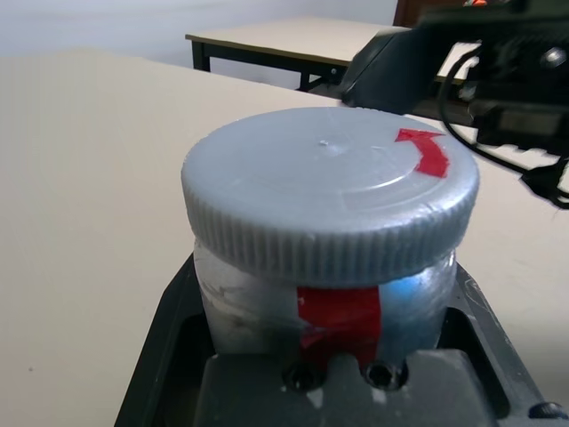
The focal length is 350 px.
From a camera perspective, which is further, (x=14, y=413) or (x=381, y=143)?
(x=14, y=413)

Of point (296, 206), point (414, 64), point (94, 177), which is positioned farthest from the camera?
point (94, 177)

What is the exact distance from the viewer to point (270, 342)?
70 mm

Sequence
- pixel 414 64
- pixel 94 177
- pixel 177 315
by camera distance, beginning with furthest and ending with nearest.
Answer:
pixel 94 177
pixel 414 64
pixel 177 315

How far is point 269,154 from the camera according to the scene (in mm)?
74

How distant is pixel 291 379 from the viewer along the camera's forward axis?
0.061 m

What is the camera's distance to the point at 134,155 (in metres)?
0.414

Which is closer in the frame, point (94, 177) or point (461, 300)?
point (461, 300)

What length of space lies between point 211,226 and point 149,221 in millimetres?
274

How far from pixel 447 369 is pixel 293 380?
0.027 metres

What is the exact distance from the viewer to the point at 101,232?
11.67 inches

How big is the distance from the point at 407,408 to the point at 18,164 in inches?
17.32

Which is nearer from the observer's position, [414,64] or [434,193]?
[434,193]

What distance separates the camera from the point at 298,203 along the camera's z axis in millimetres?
60

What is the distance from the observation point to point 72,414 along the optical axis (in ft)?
0.588

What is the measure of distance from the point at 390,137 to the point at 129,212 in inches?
11.72

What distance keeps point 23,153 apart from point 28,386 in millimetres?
296

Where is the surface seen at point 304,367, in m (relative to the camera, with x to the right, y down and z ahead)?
(0.003, 0.027, 0.062)

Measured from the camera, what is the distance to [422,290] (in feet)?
0.226

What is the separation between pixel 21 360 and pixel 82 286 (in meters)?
0.059

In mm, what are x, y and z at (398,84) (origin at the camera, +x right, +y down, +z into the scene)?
(48, -56, 150)

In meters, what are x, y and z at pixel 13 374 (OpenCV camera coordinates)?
(-0.151, 0.089, 0.192)

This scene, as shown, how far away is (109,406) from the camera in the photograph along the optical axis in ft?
0.607
